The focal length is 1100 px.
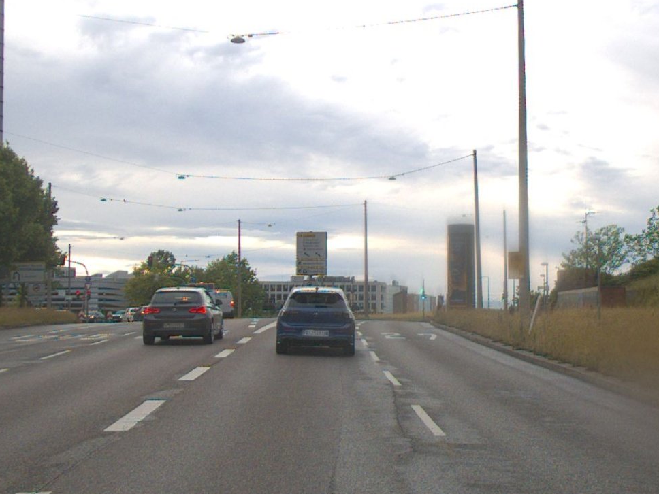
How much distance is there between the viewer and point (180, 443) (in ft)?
32.8

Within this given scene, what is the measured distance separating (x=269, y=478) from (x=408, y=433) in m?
2.79

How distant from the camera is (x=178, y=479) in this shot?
8.14 m

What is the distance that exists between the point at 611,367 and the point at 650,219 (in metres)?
31.7

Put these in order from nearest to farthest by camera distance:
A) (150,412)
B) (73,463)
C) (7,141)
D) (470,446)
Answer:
1. (73,463)
2. (470,446)
3. (150,412)
4. (7,141)

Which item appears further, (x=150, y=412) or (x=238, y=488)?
(x=150, y=412)

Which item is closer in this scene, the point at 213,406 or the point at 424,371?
the point at 213,406

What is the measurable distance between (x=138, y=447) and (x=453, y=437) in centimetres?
290

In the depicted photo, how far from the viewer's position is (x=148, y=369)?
18623mm

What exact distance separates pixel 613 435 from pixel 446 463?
2.41 m

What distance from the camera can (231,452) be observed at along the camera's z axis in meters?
9.28

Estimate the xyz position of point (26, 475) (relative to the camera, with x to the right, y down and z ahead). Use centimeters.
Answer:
(-226, 163, 829)

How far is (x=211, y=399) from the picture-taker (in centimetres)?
1352

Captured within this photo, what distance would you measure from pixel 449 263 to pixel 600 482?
49675 mm

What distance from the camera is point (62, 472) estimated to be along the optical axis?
852 cm

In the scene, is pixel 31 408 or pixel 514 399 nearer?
pixel 31 408

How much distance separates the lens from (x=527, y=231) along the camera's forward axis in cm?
3849

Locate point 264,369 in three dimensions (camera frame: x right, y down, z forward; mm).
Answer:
(-1093, 1962, 18596)

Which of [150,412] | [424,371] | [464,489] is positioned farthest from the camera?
[424,371]

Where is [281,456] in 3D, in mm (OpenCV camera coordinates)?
(-398, 1664, 9156)

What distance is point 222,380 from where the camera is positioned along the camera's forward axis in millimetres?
16181

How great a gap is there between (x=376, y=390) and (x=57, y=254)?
62.3 meters

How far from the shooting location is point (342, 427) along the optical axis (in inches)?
438
